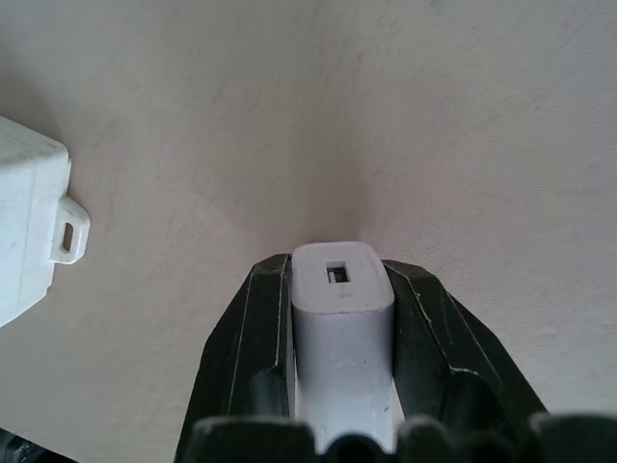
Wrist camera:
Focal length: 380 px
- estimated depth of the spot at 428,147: 0.094 meters
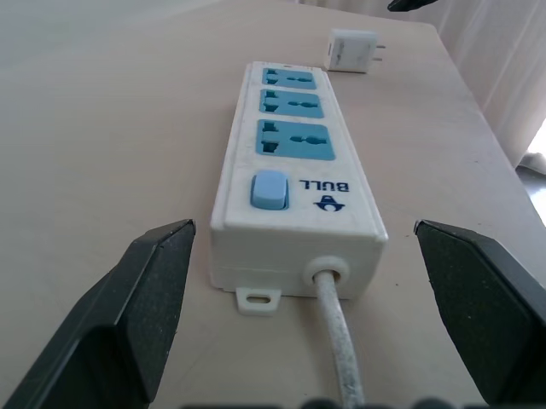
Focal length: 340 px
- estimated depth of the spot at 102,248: 0.132 meters
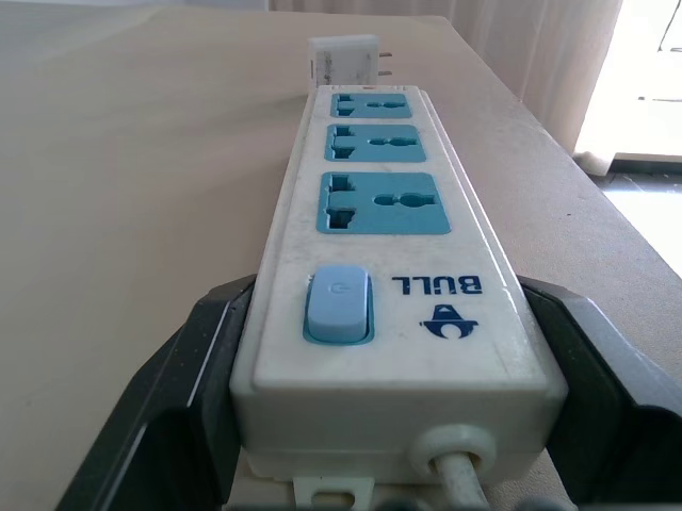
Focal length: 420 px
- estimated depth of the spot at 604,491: 0.064 meters
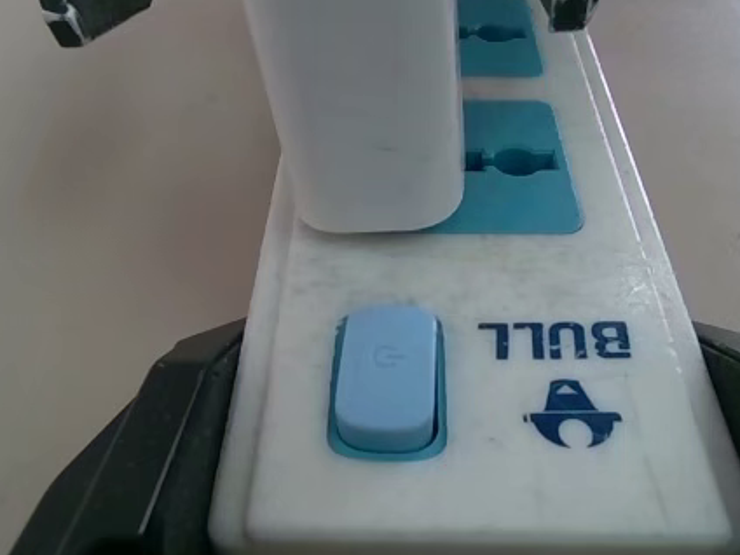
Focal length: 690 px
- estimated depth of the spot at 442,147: 0.088 meters
